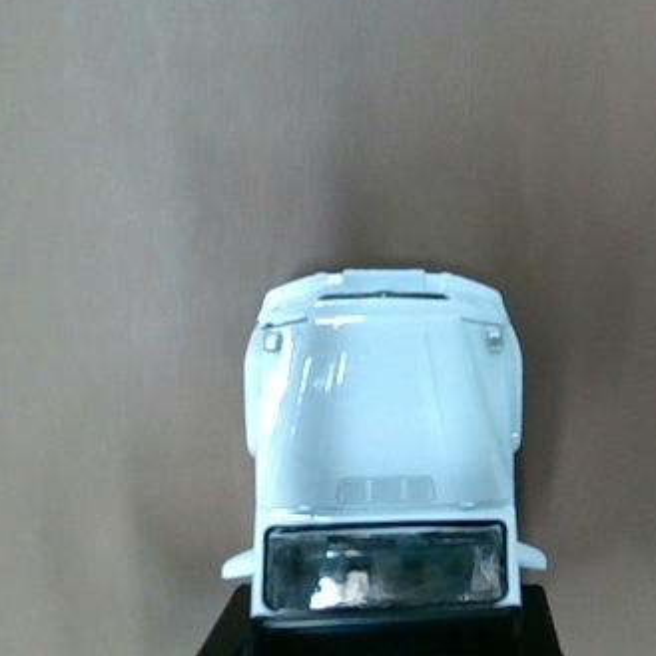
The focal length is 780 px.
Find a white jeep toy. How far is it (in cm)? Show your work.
Location: (383, 373)
Opposite edges: (372, 271), (386, 605)
Size in pixels = sqrt((386 - 372)^2 + (605 - 271)^2) = 334 px
Real size: about 5.7 cm
Distance = focal length * real size / size in pixels = 780 * 5.7 / 334 = 13.3 cm
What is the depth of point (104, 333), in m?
0.156
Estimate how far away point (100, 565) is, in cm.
16.4
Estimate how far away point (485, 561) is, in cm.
12.5
